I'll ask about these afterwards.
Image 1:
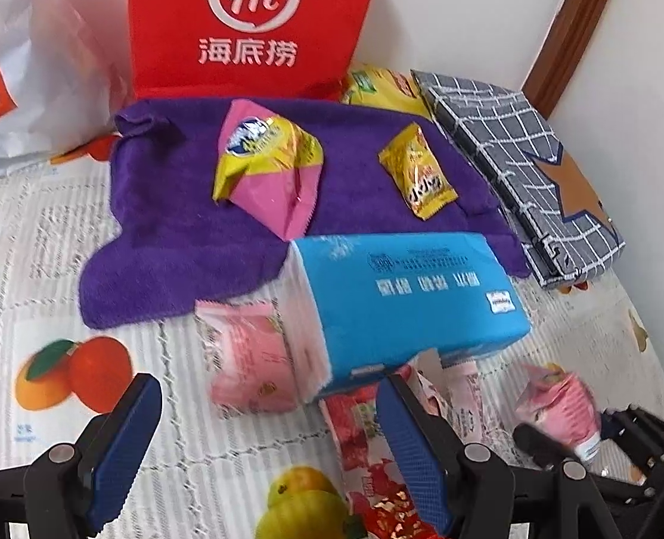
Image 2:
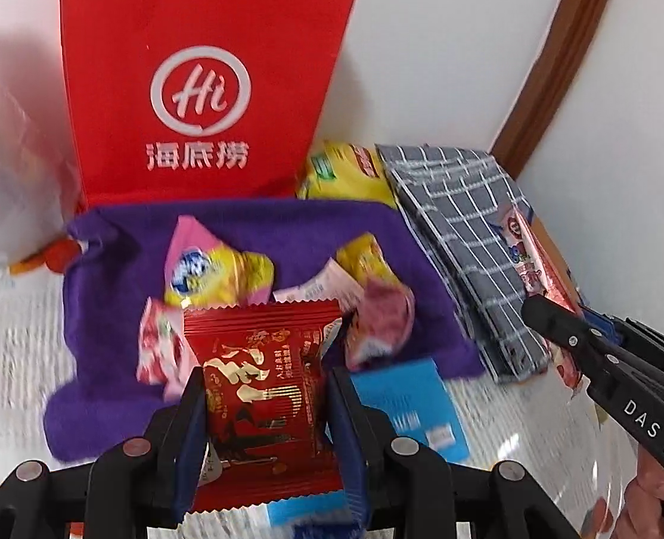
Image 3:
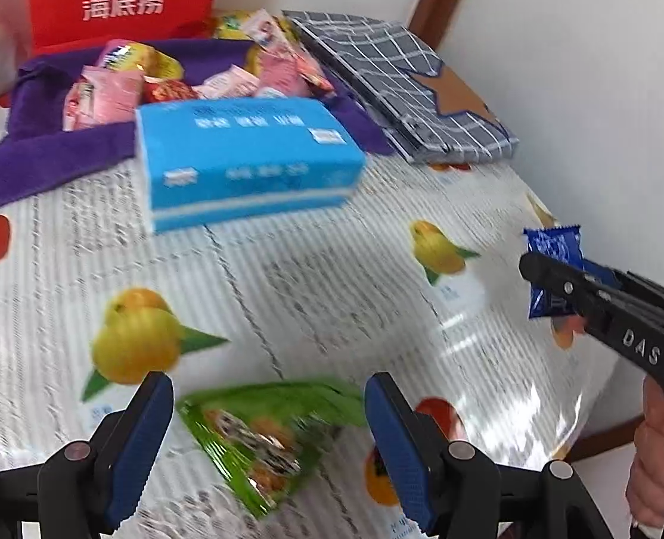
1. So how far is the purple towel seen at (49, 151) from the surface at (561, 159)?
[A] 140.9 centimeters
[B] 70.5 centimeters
[B] 70.5 centimeters
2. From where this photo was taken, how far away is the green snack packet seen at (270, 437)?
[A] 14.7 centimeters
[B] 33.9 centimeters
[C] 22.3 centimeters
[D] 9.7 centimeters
[A] 14.7 centimeters
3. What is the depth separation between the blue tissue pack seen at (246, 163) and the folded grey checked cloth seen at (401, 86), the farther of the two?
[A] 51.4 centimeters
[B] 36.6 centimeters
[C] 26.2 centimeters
[C] 26.2 centimeters
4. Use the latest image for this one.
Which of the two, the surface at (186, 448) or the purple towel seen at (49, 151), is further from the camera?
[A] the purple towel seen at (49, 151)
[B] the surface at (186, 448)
[A] the purple towel seen at (49, 151)
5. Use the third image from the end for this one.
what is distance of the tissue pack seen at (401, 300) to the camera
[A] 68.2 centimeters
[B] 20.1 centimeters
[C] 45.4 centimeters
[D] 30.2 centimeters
[B] 20.1 centimeters
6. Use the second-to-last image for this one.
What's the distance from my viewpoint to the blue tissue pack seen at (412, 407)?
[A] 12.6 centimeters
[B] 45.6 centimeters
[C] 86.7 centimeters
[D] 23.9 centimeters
[D] 23.9 centimeters
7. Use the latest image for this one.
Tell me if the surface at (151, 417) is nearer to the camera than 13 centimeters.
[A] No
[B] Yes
[B] Yes
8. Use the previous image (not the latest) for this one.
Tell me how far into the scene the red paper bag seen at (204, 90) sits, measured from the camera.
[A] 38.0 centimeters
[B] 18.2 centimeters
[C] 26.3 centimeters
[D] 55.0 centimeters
[C] 26.3 centimeters
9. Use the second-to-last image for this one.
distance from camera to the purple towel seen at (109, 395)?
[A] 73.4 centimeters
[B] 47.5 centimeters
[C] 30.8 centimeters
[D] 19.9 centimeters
[D] 19.9 centimeters
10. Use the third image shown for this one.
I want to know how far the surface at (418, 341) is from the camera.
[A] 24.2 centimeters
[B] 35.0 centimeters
[A] 24.2 centimeters
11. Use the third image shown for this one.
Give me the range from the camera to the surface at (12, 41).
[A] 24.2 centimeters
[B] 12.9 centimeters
[A] 24.2 centimeters
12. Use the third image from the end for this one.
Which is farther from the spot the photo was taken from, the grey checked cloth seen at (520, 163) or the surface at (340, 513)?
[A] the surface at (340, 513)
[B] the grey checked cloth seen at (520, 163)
[B] the grey checked cloth seen at (520, 163)
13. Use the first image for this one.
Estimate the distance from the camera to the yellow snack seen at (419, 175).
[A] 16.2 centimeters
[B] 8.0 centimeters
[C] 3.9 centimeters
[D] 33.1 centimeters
[D] 33.1 centimeters
